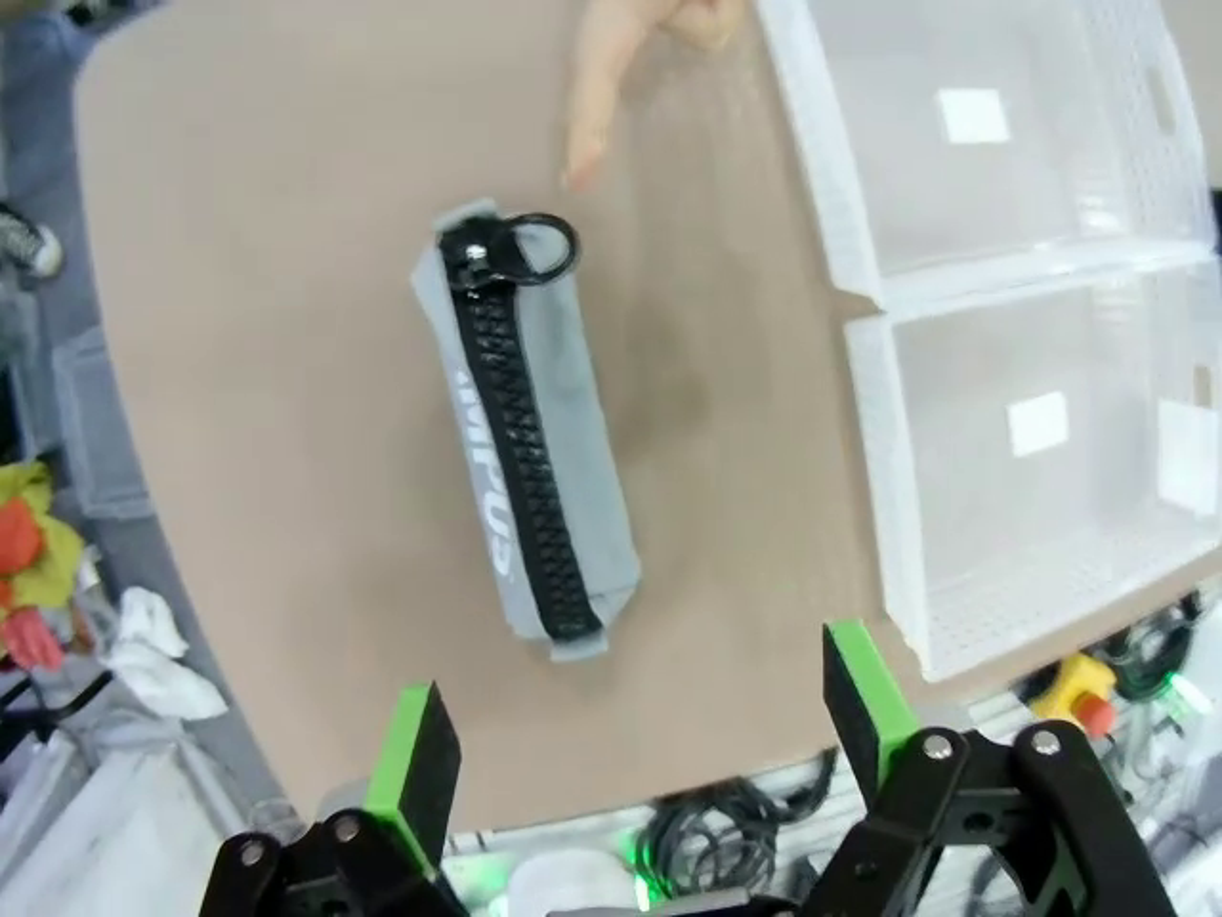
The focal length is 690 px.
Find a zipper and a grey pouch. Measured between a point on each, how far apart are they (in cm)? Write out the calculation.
Zipper: pixel (482, 253), depth ~ 28.3 cm
Grey pouch: pixel (503, 314), depth ~ 28.4 cm
Offset across the image ~ 2.9 cm
Depth offset = 28.4 - 28.3 = 0.1 cm
Distance = sqrt(offset across the image**2 + depth offset**2) = sqrt(2.9**2 + 0.1**2) = 2.9 cm
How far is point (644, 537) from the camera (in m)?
0.407
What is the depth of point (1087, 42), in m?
0.348
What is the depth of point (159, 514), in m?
0.373
